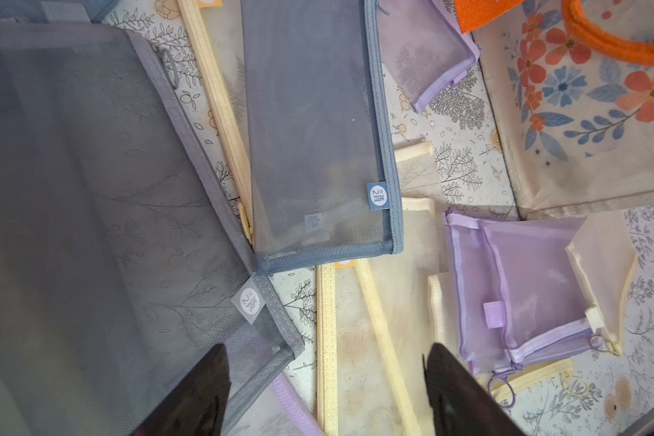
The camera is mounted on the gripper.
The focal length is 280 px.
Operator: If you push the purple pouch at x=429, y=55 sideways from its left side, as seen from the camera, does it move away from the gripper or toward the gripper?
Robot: away from the gripper
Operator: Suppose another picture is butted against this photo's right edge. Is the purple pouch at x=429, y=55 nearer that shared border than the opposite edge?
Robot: yes
